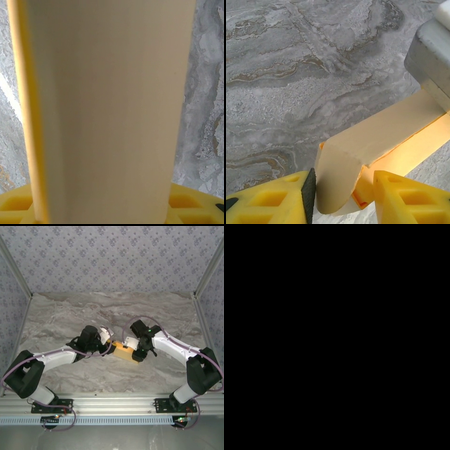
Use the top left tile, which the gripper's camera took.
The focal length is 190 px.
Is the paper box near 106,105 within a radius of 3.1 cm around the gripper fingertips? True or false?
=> false
